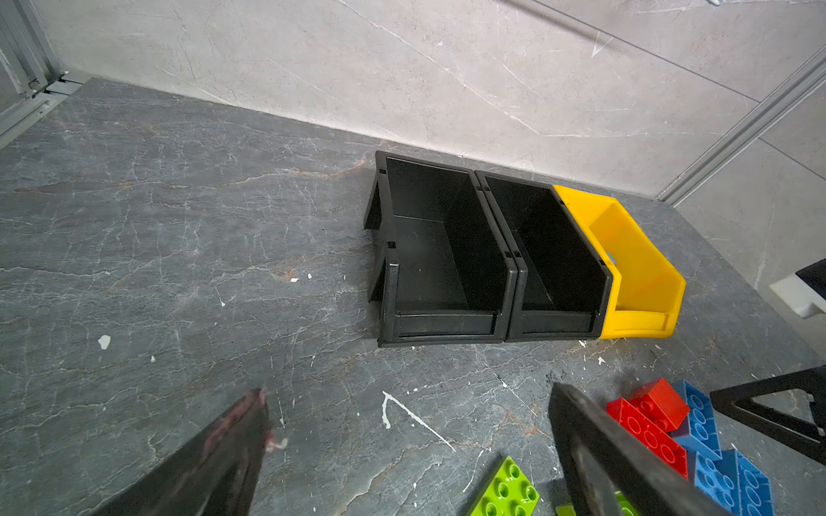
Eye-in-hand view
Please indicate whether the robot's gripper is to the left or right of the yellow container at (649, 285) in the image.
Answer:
left
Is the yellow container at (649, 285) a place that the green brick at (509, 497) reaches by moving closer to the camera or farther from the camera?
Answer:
farther
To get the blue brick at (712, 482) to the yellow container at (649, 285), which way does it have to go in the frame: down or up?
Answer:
up
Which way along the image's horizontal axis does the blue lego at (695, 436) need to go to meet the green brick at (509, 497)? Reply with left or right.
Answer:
left
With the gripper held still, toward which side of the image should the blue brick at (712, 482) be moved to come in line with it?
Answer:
left
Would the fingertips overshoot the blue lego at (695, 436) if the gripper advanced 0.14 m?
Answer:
Yes
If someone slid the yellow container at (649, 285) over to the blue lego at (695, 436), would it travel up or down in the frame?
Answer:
down
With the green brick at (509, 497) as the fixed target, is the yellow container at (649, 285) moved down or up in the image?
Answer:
down
